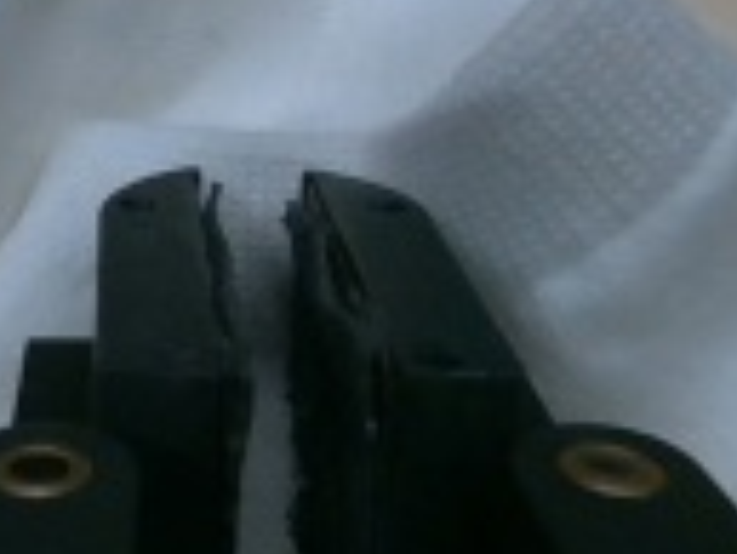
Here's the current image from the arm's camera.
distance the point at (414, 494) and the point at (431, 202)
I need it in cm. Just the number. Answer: 3.2
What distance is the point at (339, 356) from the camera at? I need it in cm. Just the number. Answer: 8.2
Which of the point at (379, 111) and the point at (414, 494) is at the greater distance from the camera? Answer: point at (379, 111)
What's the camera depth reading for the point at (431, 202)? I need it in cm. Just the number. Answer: 10.2
